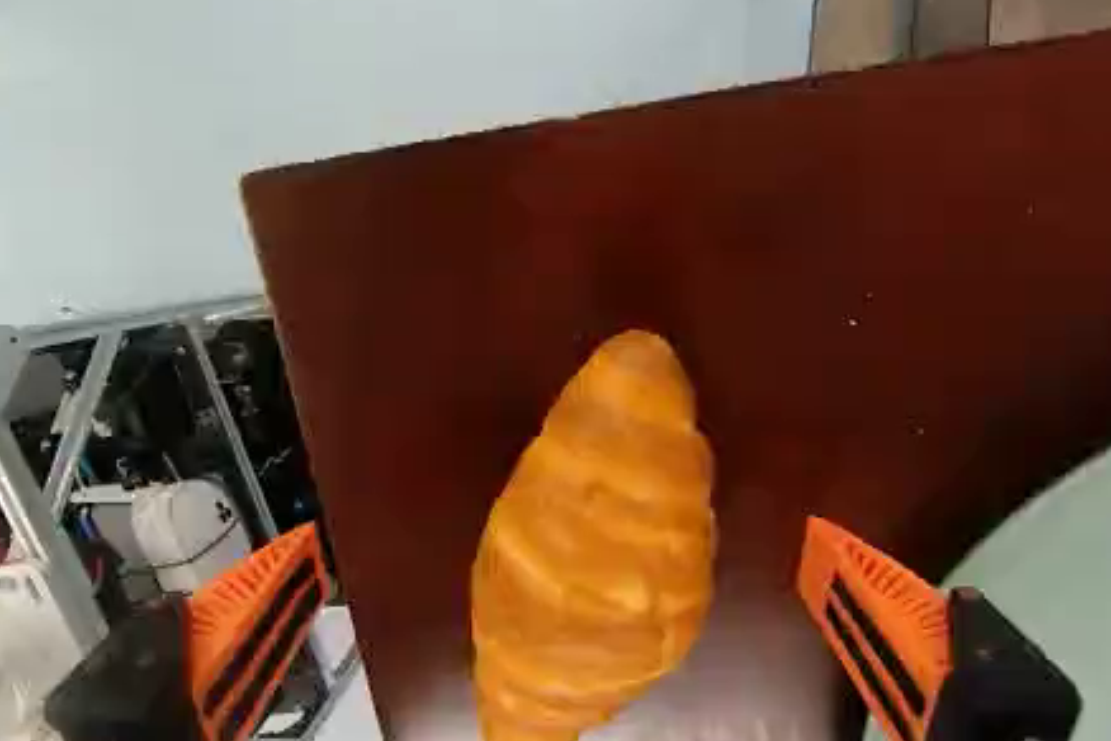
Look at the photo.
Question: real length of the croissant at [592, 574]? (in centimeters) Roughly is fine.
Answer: 11cm end to end.

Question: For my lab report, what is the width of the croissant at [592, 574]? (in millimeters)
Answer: Close to 63mm.

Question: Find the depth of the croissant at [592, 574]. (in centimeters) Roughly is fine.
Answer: Roughly 15cm from the viewpoint.

